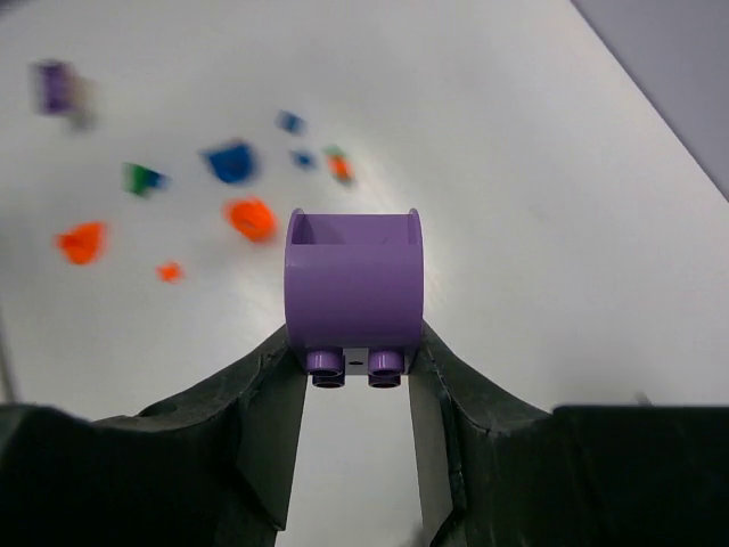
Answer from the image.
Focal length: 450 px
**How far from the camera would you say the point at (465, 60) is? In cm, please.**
45.9 centimetres.

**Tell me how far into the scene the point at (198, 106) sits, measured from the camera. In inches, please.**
It's roughly 19.7 inches from the lens.

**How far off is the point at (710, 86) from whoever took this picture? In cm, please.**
It's roughly 35.2 centimetres from the lens.

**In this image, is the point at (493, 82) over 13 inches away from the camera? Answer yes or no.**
Yes

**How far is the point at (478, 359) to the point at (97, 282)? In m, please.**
roughly 0.403 metres

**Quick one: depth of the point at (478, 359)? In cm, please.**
The point at (478, 359) sits about 39.7 centimetres away.

